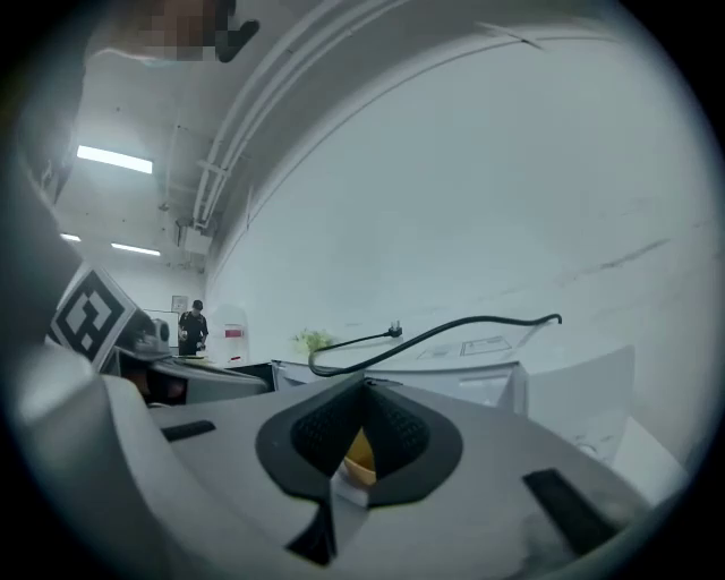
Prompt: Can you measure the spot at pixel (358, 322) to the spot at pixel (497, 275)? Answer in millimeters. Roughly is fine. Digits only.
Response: 429

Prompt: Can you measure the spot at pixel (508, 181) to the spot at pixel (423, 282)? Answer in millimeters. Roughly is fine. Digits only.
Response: 377

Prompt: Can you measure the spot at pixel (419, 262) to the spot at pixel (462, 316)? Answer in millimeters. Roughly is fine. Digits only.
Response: 189

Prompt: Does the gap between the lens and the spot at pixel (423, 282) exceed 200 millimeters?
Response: yes

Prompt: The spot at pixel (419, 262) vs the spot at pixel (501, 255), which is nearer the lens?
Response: spot at pixel (501, 255)

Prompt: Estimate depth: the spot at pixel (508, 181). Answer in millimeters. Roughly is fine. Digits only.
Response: 337

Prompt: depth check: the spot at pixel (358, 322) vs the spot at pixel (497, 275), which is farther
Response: spot at pixel (358, 322)

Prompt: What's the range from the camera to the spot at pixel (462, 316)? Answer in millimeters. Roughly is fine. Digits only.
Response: 381

